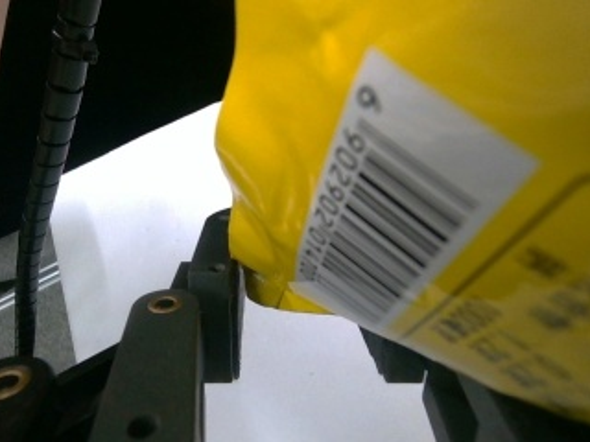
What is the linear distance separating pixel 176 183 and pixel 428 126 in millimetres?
305

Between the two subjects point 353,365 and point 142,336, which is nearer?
point 142,336

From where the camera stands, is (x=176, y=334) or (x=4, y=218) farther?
(x=4, y=218)

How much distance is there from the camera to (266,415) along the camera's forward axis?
0.20 meters

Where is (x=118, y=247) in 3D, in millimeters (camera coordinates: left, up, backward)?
(133, -20, -292)

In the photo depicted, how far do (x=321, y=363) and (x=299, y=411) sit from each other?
2.7 cm

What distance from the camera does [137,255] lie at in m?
0.28

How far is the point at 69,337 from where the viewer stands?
1005 millimetres

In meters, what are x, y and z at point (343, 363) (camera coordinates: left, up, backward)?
(-0.026, -0.076, -0.215)

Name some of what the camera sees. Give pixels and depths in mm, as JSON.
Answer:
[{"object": "barcode label", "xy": [401, 185], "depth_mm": 51}]

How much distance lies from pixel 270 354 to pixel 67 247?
0.619 ft

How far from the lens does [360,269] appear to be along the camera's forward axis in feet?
0.21

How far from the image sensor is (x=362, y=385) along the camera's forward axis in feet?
0.68

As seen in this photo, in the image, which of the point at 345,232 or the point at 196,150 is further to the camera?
the point at 196,150

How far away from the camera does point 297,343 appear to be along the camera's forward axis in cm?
22.6

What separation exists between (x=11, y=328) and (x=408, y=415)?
1195mm

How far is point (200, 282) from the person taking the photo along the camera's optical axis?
0.267 ft

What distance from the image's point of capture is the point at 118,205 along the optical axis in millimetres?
321
